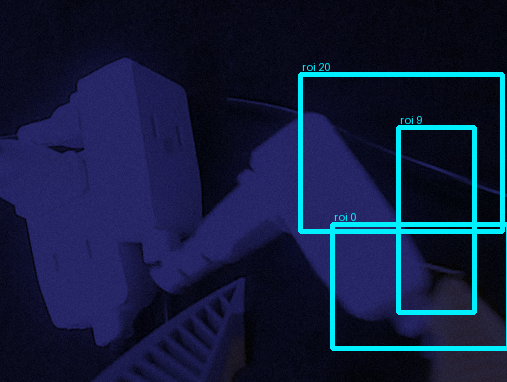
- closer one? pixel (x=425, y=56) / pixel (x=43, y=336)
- pixel (x=425, y=56)
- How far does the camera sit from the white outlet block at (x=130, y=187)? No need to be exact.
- roughly 0.15 metres
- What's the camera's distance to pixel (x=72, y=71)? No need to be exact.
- roughly 0.20 metres
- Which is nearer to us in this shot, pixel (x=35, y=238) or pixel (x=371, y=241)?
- pixel (x=371, y=241)
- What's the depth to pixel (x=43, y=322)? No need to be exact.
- roughly 0.18 metres
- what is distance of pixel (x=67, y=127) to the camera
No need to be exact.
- roughly 0.17 metres
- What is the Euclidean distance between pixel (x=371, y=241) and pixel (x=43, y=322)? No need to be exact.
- roughly 0.12 metres
